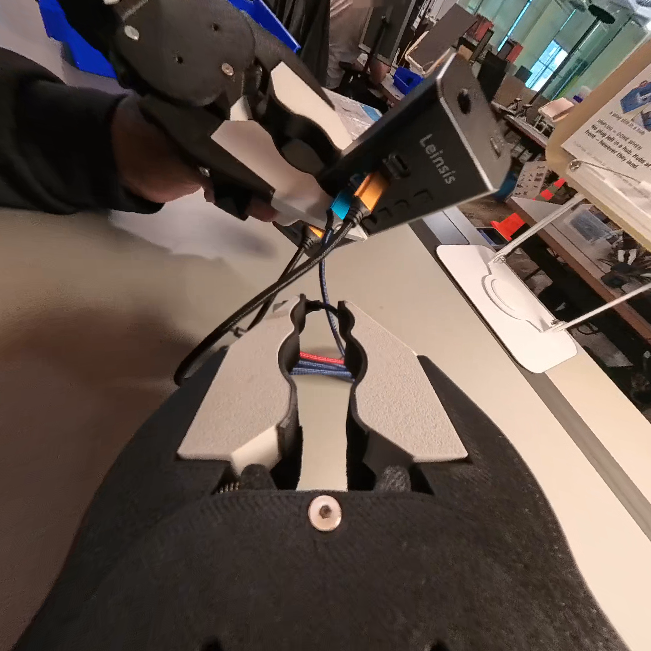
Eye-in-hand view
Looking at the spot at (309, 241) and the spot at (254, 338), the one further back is the spot at (309, 241).
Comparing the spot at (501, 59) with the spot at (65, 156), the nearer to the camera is the spot at (65, 156).
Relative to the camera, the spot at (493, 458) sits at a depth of 6.5 cm.
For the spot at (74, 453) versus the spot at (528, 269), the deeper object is the spot at (528, 269).
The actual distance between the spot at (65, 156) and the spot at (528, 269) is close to 349.8 cm.
